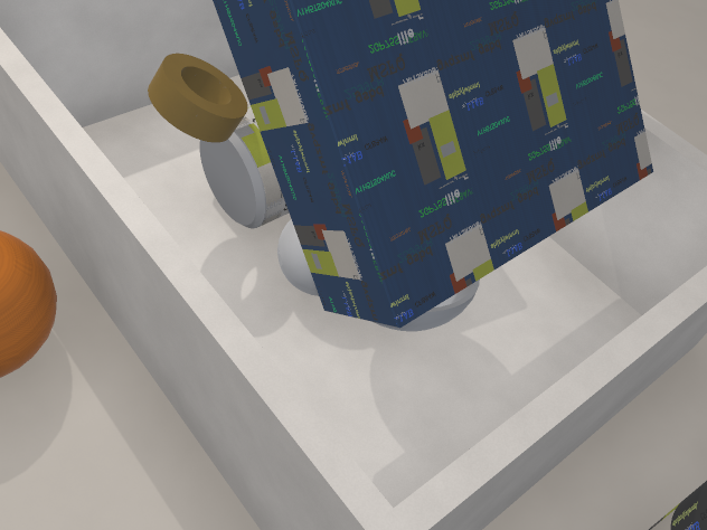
What distance separates pixel [103, 522] from the camera? Reply in plain English.
0.361 meters or so.

Work out how far pixel [181, 169] is from the camera's viewpoint. Reply in plain English.
Roughly 0.522 meters from the viewpoint.

Which one is more in the foreground, pixel [706, 140] or pixel [530, 201]? Reply in plain English.
Pretty sure it's pixel [530, 201].

